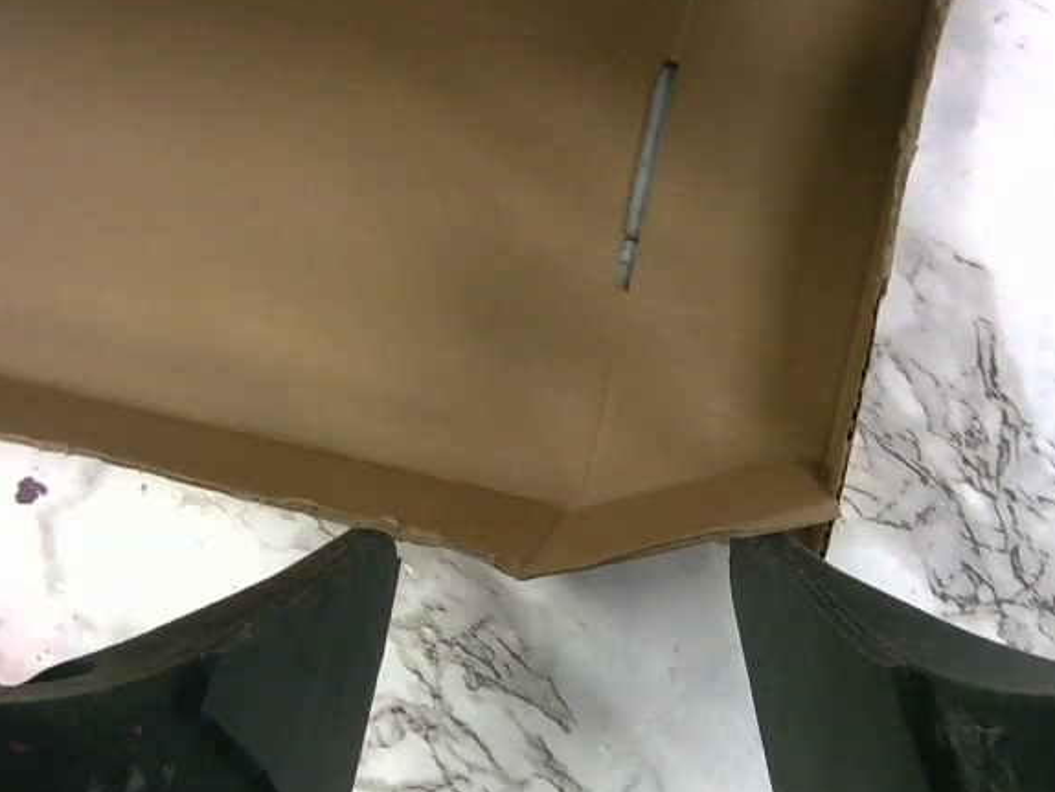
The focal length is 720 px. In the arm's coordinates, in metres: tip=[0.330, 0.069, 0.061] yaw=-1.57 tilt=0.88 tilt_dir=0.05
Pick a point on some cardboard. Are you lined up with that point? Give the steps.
Cardboard: at (311, 225)
Spot straight below the gripper: (573, 516)
Gap right in the image ≈ -0.069 m
Gap up in the image ≈ 0.078 m
Image right, in the arm's axes = (cos(yaw), sin(yaw)) = (cos(-1.57), sin(-1.57)) = (0.001, -1.000)
Image up, in the arm's axes = (-sin(yaw), cos(yaw)) = (1.000, 0.001)
Move = gap right × image right + gap up × image up = -0.069 × (0.001, -1.000) + 0.078 × (1.000, 0.001) = (0.078, 0.069) m
Target = tip + move = (0.330, 0.069) + (0.078, 0.069) = (0.408, 0.138) m
Distance to move = √(0.078² + 0.069²) = 0.104 m
Lined up (within 0.02 m)? 0.104 ≥ 0.02, so no
